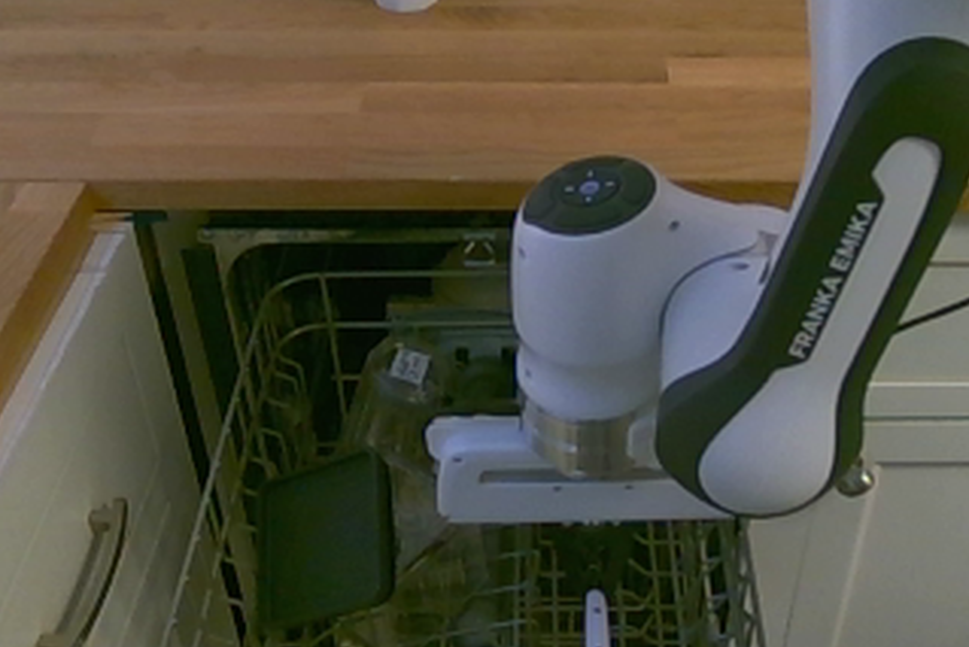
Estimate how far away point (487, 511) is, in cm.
76.9
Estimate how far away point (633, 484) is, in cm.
74.7
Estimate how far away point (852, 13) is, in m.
0.503
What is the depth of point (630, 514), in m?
0.765
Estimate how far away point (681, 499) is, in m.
0.754
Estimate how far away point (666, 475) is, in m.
0.744
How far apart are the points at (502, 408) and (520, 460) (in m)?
0.034
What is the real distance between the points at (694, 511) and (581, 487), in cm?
7.4
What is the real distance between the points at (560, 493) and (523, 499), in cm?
2.4
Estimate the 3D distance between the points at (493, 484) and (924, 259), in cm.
32.7
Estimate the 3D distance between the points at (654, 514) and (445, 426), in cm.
14.6
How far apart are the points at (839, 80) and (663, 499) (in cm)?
33.0
